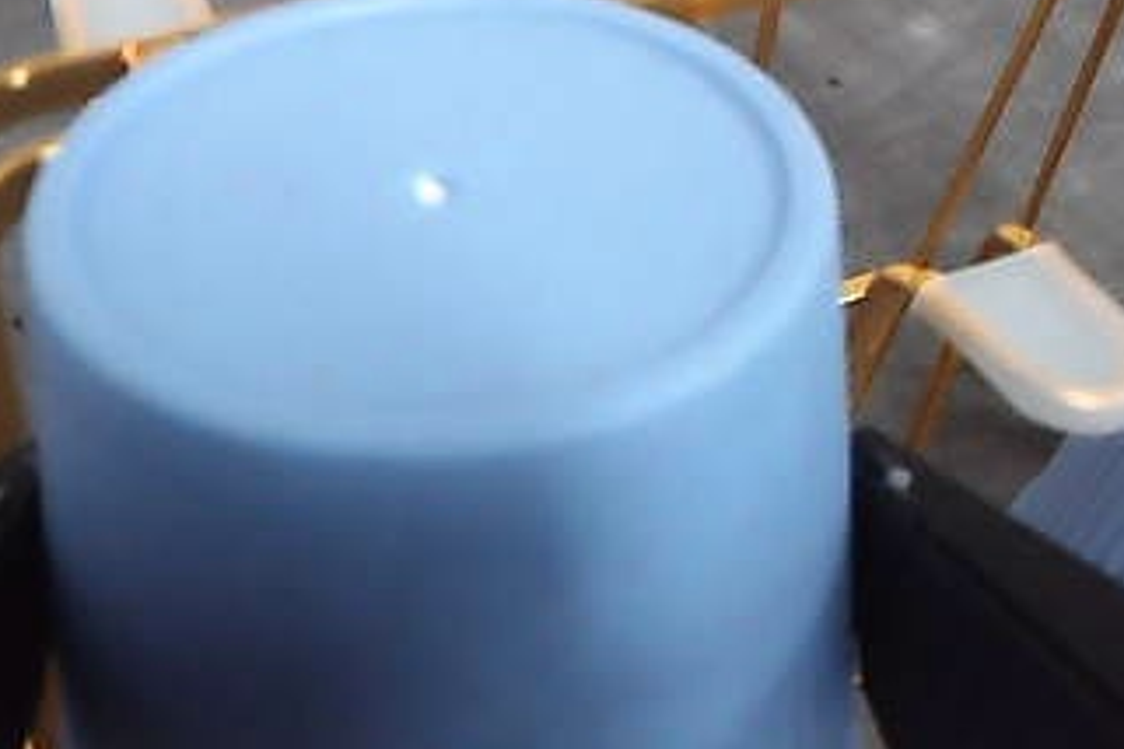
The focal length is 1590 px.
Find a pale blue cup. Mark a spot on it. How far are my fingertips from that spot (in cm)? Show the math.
Where the fingertips would meet: at (448, 491), depth ≈ 13.3 cm
Pale blue cup: at (435, 327), depth ≈ 9.2 cm
Ahead = object depth - fingertip depth = 9.2 - 13.3 = -4.1 cm
Right of the fingertips ≈ -0.1 cm
Down from the fingertips ≈ -1.8 cm
Distance = √(ahead² + right² + down²) = √((-4.1)² + (-0.1)² + (-1.8)²) = 4.5 cm
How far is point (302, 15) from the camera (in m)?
0.116
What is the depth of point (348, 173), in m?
0.103
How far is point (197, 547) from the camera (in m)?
0.091
